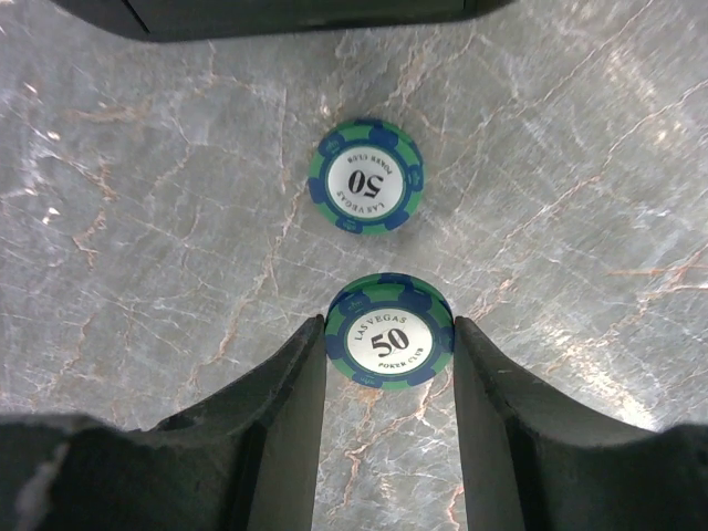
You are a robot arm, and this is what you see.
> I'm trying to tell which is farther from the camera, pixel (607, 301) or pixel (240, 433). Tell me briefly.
That's pixel (607, 301).
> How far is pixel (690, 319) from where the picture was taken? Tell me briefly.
About 7.4 in.
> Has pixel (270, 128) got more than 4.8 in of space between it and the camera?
Yes
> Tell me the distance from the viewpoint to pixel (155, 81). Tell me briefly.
Approximately 6.4 in.
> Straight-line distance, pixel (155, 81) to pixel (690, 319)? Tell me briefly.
Roughly 8.8 in in a straight line.
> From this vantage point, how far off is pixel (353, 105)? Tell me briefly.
I'd estimate 6.3 in.
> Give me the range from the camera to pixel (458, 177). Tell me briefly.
Approximately 6.6 in.
